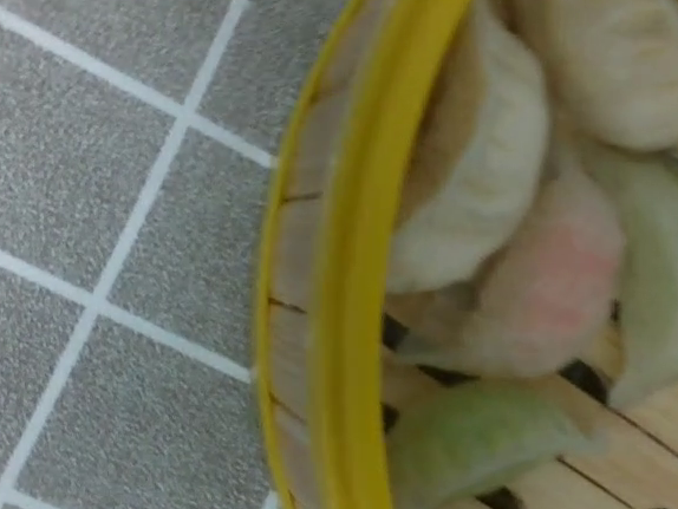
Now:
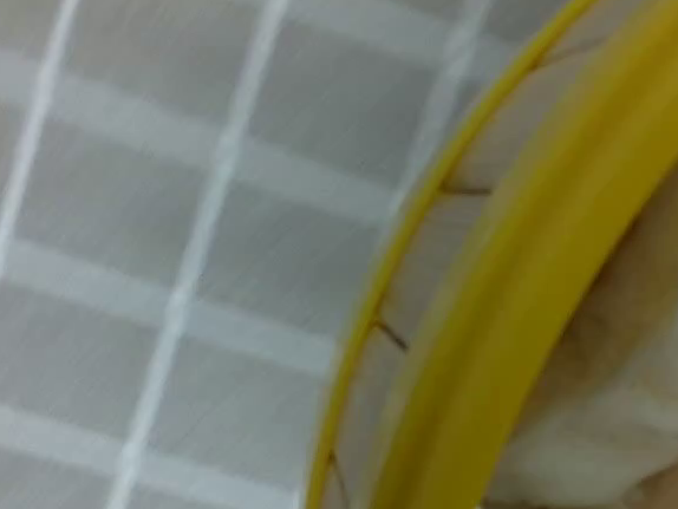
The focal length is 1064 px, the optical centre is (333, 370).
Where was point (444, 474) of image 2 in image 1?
moved
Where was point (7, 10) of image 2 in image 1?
out of view
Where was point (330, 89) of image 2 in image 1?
out of view
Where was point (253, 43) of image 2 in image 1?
out of view
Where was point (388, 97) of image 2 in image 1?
out of view
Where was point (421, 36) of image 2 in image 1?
out of view
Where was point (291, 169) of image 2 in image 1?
out of view
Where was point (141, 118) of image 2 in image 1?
out of view
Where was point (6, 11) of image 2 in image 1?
out of view
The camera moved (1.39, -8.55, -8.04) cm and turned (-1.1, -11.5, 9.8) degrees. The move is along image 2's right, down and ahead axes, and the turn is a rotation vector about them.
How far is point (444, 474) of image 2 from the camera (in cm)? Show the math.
Match in image 1: it moved, so can't triangulate
Depth by eye: about 8.3 cm
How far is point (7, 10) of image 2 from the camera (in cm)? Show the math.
Match in image 1: out of view, so can't triangulate
Depth by eye: about 25.2 cm
